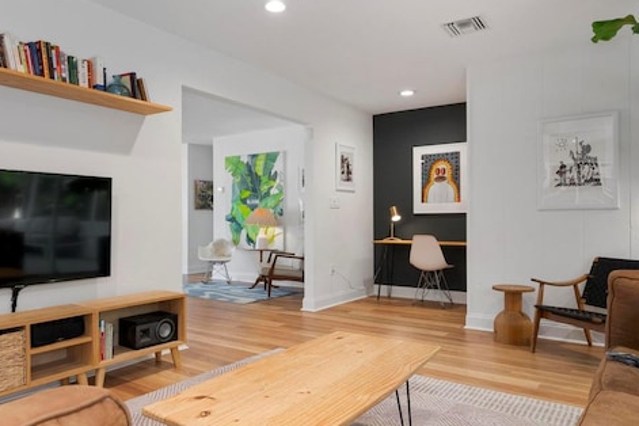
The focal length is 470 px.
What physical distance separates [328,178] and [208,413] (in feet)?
14.7

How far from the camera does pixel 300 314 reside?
209 inches

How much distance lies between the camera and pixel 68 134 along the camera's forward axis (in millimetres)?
2998

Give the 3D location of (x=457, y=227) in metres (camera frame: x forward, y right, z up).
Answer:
(6.09, 1.77, -0.18)

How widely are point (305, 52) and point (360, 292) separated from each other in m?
3.42

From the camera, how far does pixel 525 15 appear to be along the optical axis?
349 cm

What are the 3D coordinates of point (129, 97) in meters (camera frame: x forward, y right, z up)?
(3.15, -1.31, 0.80)

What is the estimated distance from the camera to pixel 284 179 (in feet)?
24.7

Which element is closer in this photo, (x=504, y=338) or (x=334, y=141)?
(x=504, y=338)

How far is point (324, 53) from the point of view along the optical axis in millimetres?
4211

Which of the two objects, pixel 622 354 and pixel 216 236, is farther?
pixel 216 236

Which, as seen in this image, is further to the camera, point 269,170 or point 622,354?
point 269,170

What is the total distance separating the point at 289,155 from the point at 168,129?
13.0 feet

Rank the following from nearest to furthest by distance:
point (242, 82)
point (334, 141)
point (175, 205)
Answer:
point (175, 205) → point (242, 82) → point (334, 141)

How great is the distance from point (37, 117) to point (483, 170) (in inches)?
151

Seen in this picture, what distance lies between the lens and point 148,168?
3.50 meters

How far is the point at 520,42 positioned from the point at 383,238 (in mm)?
3252

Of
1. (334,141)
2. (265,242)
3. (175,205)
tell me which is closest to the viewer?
(175,205)

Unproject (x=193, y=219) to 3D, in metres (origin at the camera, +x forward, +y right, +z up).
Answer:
(8.87, -2.44, -0.12)

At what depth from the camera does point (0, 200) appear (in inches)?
100

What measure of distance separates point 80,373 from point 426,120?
16.7 feet

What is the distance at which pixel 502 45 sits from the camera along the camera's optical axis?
4066mm

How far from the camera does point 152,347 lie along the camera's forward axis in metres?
3.13
